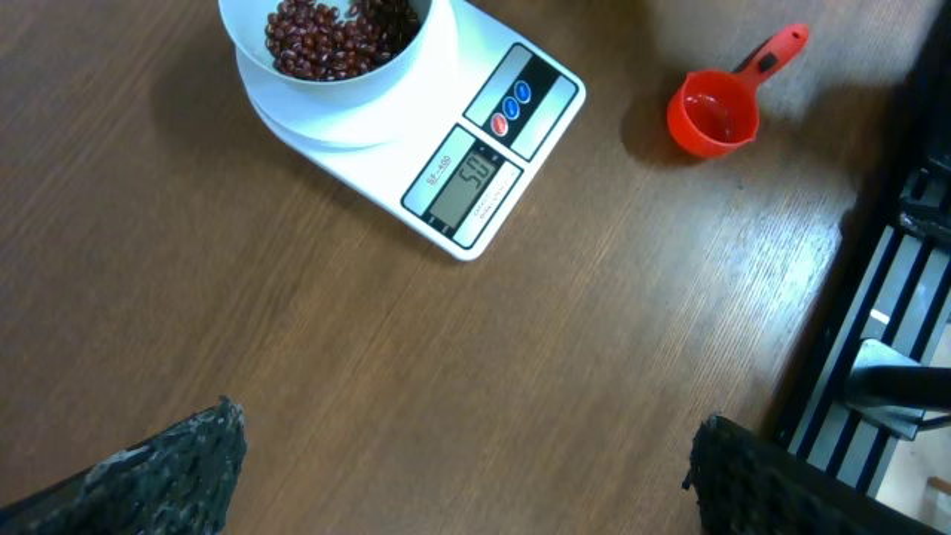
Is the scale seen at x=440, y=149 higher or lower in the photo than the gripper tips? higher
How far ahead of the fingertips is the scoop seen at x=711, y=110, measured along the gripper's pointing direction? 285 mm
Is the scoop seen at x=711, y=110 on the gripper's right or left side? right
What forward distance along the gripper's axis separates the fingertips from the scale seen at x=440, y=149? 249 mm
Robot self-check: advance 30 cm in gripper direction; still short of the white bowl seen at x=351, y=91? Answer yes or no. no
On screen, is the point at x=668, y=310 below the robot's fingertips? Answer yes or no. no
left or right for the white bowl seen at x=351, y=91 left
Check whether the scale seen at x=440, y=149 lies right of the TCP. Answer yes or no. no
